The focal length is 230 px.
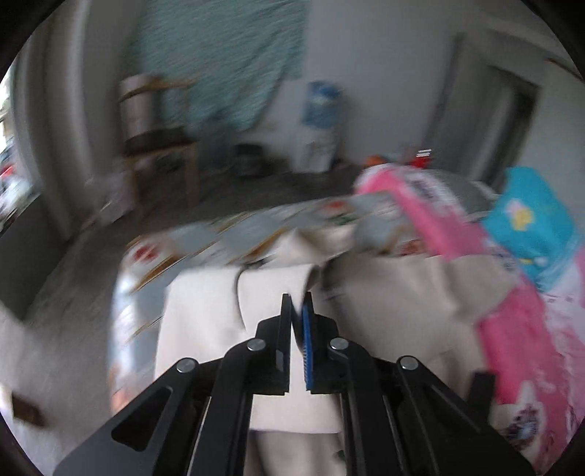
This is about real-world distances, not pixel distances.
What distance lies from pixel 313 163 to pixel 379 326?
1697 mm

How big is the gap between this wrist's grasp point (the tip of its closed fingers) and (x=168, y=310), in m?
0.241

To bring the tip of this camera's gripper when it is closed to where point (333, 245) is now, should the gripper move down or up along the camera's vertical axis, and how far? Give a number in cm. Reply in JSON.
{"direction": "up", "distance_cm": 3.5}

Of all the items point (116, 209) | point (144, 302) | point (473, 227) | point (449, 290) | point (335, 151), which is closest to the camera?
point (144, 302)

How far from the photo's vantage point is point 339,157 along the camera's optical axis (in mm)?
2004

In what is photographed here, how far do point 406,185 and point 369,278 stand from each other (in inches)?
17.83

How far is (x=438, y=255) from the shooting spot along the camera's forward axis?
0.490 m

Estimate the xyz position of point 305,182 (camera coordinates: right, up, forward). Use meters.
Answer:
(0.110, 0.497, 1.727)

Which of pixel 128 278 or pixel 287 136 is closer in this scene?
pixel 128 278

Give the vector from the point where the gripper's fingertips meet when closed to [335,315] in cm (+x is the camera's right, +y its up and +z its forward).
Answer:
(6.9, -7.3, 20.6)

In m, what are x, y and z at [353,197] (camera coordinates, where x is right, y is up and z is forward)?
(0.181, 0.142, 0.641)

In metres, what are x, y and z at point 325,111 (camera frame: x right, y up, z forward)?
(0.258, 1.032, 1.493)

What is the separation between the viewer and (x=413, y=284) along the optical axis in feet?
1.286

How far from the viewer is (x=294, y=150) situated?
6.050 feet

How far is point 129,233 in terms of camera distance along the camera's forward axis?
1.008 m

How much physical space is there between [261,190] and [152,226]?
77.5 centimetres

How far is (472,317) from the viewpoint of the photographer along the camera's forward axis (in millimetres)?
366

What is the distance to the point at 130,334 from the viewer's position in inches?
10.51

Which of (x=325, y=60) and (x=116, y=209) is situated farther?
(x=325, y=60)

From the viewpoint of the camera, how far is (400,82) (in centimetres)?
149.9

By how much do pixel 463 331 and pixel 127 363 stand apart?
1.928ft

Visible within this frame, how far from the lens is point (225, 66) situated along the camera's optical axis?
1.202 m

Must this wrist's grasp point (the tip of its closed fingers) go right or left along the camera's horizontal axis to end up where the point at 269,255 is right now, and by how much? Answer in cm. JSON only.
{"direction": "left", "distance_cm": 4.2}

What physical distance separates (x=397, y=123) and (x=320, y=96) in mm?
958

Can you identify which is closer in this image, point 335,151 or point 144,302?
point 144,302

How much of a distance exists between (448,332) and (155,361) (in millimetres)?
491

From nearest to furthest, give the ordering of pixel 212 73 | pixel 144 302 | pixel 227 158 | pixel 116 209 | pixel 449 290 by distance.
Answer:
pixel 144 302 → pixel 449 290 → pixel 116 209 → pixel 212 73 → pixel 227 158
